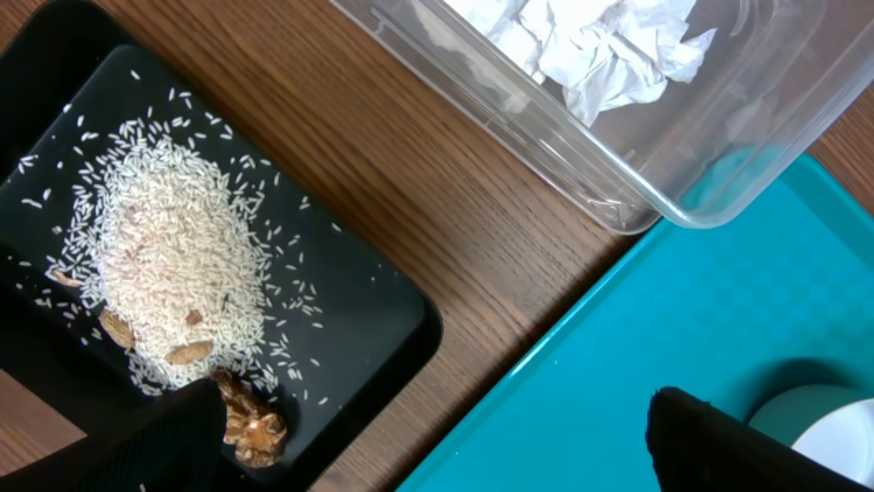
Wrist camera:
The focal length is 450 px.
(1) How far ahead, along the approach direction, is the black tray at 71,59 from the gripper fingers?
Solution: 20.1 centimeters.
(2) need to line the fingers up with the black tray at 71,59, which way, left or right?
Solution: Left.
